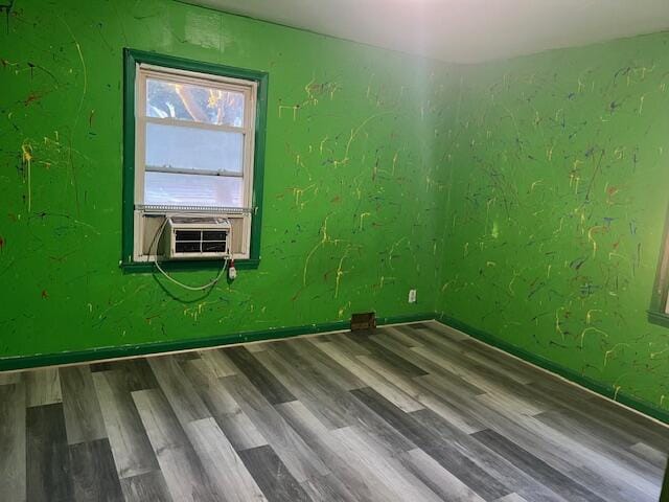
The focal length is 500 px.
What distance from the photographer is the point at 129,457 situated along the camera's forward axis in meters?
2.27

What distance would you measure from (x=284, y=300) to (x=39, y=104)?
207 cm

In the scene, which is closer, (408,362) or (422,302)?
(408,362)

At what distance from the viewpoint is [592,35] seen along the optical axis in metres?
3.12

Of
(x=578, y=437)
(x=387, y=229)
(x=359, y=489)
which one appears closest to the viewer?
(x=359, y=489)

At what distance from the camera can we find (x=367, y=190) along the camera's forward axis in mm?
4051

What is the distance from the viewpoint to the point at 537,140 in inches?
145

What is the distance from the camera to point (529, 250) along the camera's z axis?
3.77 meters

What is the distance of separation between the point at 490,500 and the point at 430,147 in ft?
9.60

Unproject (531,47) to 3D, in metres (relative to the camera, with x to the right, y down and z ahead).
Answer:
(1.42, -1.46, 3.56)

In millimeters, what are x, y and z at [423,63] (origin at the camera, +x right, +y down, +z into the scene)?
(741, -1555, 4105)

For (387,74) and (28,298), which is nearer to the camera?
(28,298)

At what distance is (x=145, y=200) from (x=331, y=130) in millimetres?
1449

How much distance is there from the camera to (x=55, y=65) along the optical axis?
9.42 ft

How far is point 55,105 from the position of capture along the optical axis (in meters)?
2.91

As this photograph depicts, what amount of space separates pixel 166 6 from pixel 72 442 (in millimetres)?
2549

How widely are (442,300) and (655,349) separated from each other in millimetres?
1866

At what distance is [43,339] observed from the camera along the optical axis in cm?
308

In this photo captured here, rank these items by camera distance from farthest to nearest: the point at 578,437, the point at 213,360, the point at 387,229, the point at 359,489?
the point at 387,229, the point at 213,360, the point at 578,437, the point at 359,489

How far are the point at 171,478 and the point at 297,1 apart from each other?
264 cm

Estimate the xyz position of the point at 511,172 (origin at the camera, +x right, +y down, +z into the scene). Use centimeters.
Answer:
(140, -62, 391)

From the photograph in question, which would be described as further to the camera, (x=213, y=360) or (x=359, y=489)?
(x=213, y=360)

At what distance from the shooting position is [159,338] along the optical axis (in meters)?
3.43
